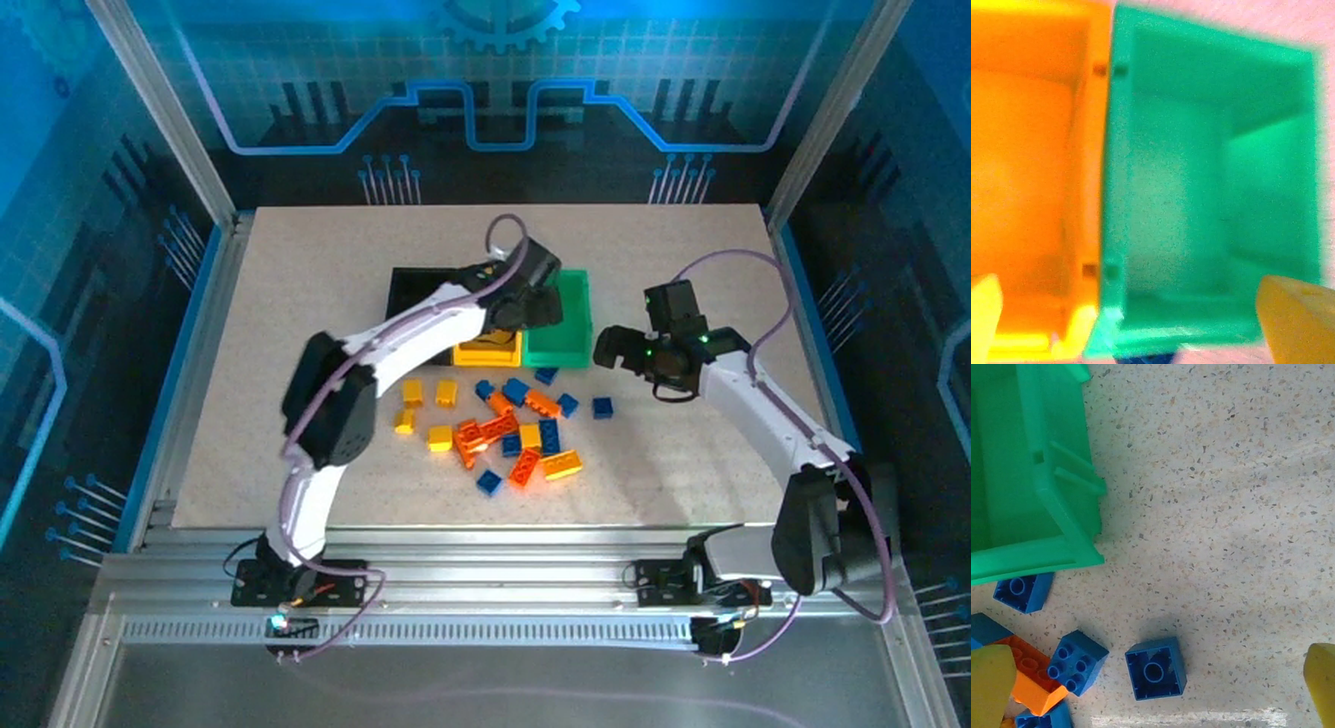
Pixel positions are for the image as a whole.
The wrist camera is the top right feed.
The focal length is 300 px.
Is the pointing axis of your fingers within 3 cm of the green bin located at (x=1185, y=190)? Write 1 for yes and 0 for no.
0
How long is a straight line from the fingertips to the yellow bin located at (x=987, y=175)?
~13.2 cm
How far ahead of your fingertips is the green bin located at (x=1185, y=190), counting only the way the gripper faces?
~12.5 cm
